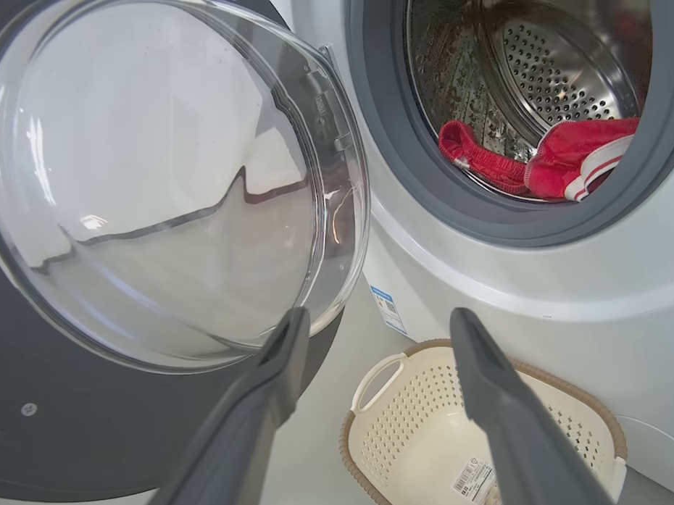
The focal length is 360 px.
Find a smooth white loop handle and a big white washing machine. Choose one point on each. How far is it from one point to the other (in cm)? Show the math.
Smooth white loop handle: pixel (399, 357), depth ≈ 47.4 cm
Big white washing machine: pixel (650, 288), depth ≈ 26.5 cm
Difference in the image plane ≈ 20.4 cm
Depth difference = 47.4 - 26.5 = 20.9 cm
Total distance = √(difference in the image plane² + depth difference²) = √(20.4² + 20.9²) = 29.2 cm
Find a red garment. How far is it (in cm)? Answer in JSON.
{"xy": [583, 145], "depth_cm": 31.8}
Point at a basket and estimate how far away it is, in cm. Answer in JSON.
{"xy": [415, 453], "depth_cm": 49.8}
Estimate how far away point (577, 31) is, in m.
0.480
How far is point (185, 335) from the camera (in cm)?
22.0
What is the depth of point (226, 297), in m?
0.225
